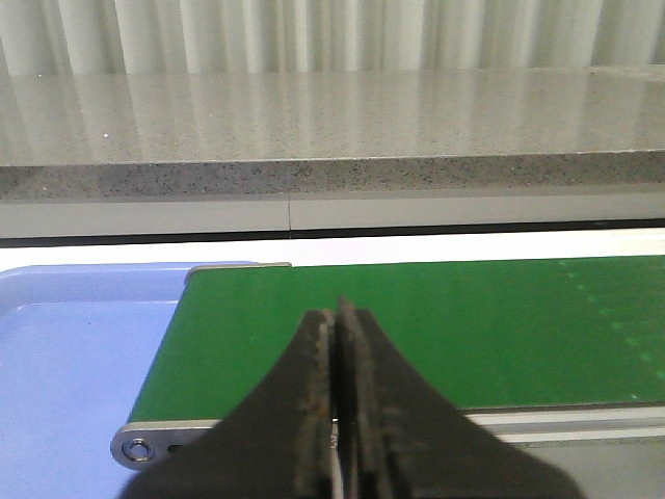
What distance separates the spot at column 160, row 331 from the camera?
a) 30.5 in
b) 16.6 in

b)

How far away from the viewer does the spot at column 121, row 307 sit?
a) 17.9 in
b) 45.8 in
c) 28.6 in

a)

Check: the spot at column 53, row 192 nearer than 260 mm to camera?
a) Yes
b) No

b)

